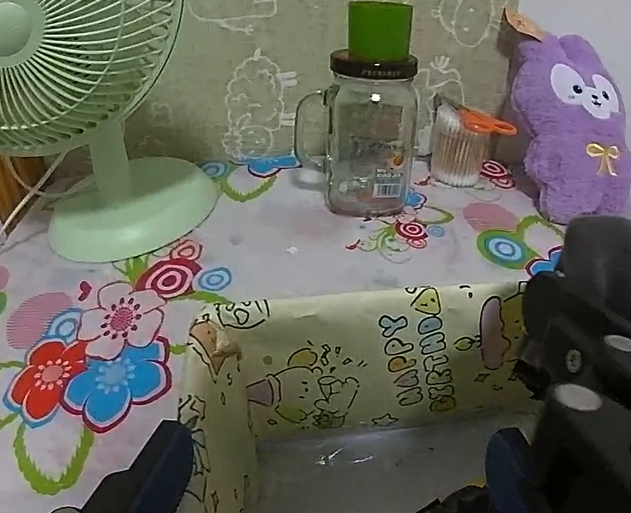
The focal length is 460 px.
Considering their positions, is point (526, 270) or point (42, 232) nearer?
point (526, 270)

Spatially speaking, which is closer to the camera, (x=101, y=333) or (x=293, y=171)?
(x=101, y=333)

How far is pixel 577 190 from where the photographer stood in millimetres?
386

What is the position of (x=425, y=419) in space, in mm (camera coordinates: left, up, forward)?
(-54, -79, 208)

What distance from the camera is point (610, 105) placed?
1.268 ft

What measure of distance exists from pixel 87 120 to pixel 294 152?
274 mm

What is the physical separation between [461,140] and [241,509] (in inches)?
15.41

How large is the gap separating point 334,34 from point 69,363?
1.289ft

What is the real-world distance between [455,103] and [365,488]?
40.0 centimetres

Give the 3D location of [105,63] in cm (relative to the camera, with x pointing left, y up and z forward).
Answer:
(12.9, 12.2, 24.4)

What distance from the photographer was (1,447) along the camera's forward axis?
21.1cm

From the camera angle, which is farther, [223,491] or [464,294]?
[464,294]

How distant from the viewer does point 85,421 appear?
0.232 meters

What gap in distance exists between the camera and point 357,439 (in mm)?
209

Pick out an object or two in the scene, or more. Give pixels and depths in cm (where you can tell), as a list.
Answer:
- green fan (48,31): 21.4 cm
- purple plush rabbit (577,122): 38.2 cm
- cotton-swab pot (462,146): 43.6 cm
- yellow cartoon-print box (331,358): 18.0 cm
- glass jar (371,144)

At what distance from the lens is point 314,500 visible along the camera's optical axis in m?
0.189

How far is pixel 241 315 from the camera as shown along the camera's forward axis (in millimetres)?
164

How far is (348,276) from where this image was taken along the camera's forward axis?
0.339m
